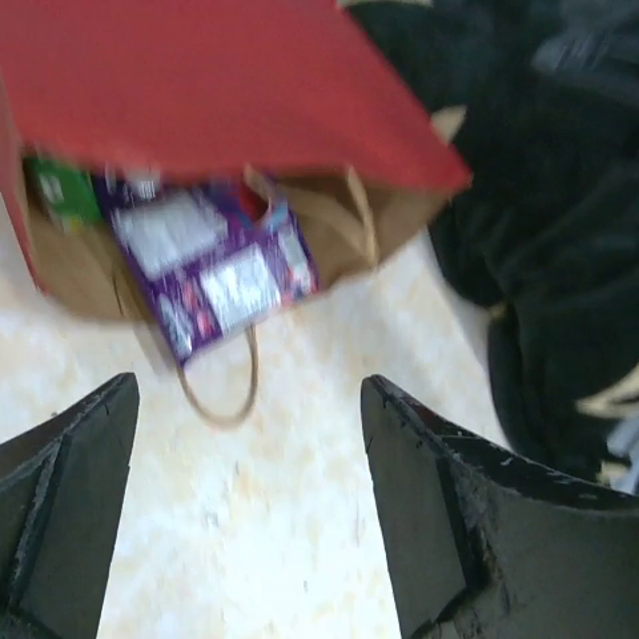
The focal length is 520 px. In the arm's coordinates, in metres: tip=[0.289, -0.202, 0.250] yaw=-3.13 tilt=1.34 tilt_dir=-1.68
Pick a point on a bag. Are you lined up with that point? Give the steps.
Bag: at (196, 92)
Spot straight below the gripper: (96, 488)
Error right in the image ~ 0.003 m
Error up in the image ~ 0.207 m
Image right, in the arm's axes = (cos(yaw), sin(yaw)) = (cos(-3.13), sin(-3.13)) = (-1.000, -0.012)
Image up, in the arm's axes = (-sin(yaw), cos(yaw)) = (0.012, -1.000)
Move = error right * image right + error up * image up = 0.003 * (-1.000, -0.012) + 0.207 * (0.012, -1.000) = (-0.001, -0.207) m
Goal = tip + move = (0.289, -0.202) + (-0.001, -0.207) = (0.288, -0.409) m
Distance to move = sqrt((-0.001)**2 + (-0.207)**2) = 0.207 m
Lined up (within 0.02 m)? 0.207 >= 0.02, so no
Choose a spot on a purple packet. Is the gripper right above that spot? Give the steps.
Purple packet: at (214, 262)
Spot straight below the gripper: (96, 488)
Error right in the image ~ 0.062 m
Error up in the image ~ 0.166 m
Image right, in the arm's axes = (cos(yaw), sin(yaw)) = (cos(-3.13), sin(-3.13)) = (-1.000, -0.012)
Image up, in the arm's axes = (-sin(yaw), cos(yaw)) = (0.012, -1.000)
Move = error right * image right + error up * image up = 0.062 * (-1.000, -0.012) + 0.166 * (0.012, -1.000) = (-0.060, -0.167) m
Goal = tip + move = (0.289, -0.202) + (-0.060, -0.167) = (0.229, -0.369) m
Distance to move = sqrt((-0.060)**2 + (-0.167)**2) = 0.177 m
Lined up (within 0.02 m)? 0.177 >= 0.02, so no
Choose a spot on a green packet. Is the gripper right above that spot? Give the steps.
Green packet: at (63, 187)
Spot straight below the gripper: (96, 488)
Error right in the image ~ -0.057 m
Error up in the image ~ 0.172 m
Image right, in the arm's axes = (cos(yaw), sin(yaw)) = (cos(-3.13), sin(-3.13)) = (-1.000, -0.012)
Image up, in the arm's axes = (-sin(yaw), cos(yaw)) = (0.012, -1.000)
Move = error right * image right + error up * image up = -0.057 * (-1.000, -0.012) + 0.172 * (0.012, -1.000) = (0.059, -0.171) m
Goal = tip + move = (0.289, -0.202) + (0.059, -0.171) = (0.348, -0.373) m
Distance to move = sqrt(0.059**2 + (-0.171)**2) = 0.181 m
Lined up (within 0.02 m)? 0.181 >= 0.02, so no
